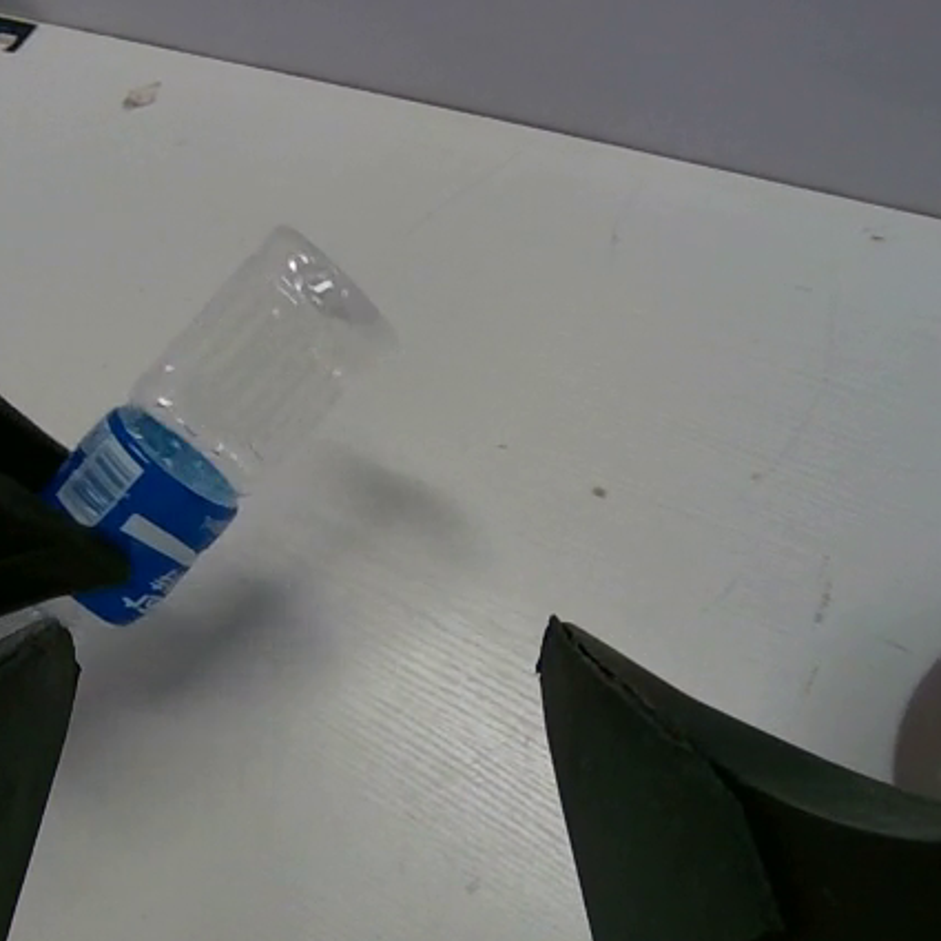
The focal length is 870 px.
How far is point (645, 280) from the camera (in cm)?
47.5
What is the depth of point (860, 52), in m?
0.40
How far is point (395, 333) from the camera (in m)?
0.50
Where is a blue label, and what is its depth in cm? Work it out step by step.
Pixel: (125, 485)
Edge pixels: (67, 462), (187, 570)
Size in the image = sqrt((187 - 67)^2 + (570 - 462)^2) = 161 px
Actual size ≈ 6.2 cm
Depth = focal length * actual size / size in the image = 870 * 6.2 / 161 = 33.5 cm
